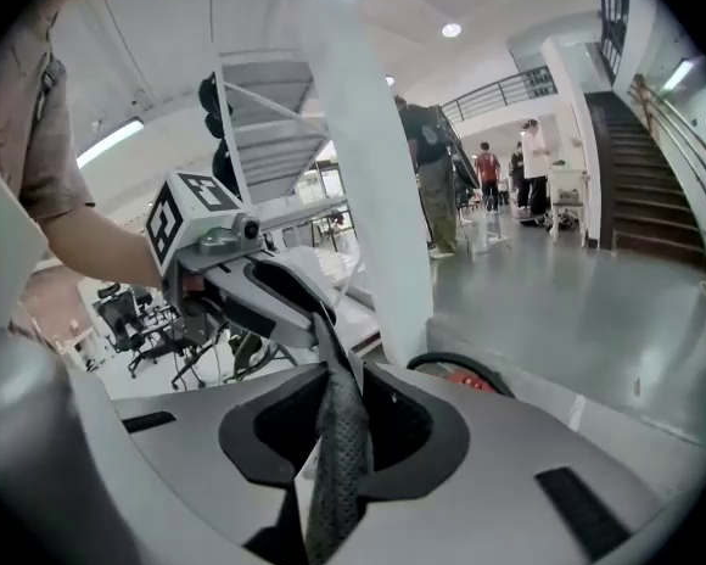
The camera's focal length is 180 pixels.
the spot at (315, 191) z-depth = 5.54 meters.
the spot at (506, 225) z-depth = 2.27 meters.
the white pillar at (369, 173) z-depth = 0.62 meters.
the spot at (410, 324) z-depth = 0.92 meters.
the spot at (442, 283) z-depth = 1.29 meters.
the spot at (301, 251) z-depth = 2.17 meters.
